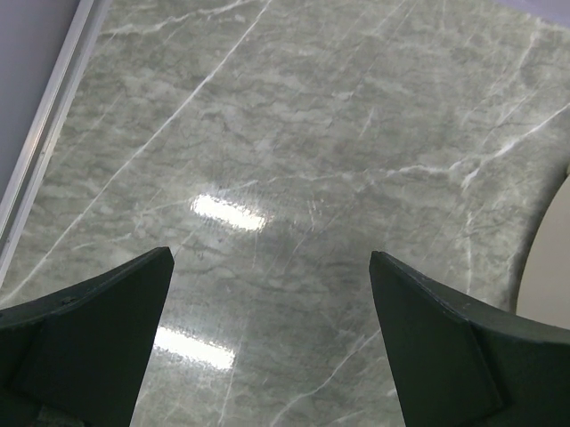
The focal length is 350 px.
Q: dist the spot at pixel (527,262) to the spot at pixel (175,282)? In cm, please.
A: 28.2 centimetres
Q: From the camera, how far is the spot at pixel (302,299)? In cm, please.
A: 27.2 centimetres
Q: distance from camera to the spot at pixel (175,282)? In cm, please.
A: 26.9 centimetres
Q: From the viewpoint of this shot, is the spot at pixel (527,262) under 51 centimetres away? Yes or no?
A: Yes
Q: distance from camera to the spot at pixel (43,67)? In cm, please.
A: 29.6 centimetres
Q: Estimate the true distance between the spot at pixel (246,48) and the spot at pixel (265,38). In cm, please.
A: 1.8 centimetres
Q: What is the true 3D distance from the spot at pixel (43,67) to the spot at pixel (302,299)? In cm, please.
A: 29.4 centimetres
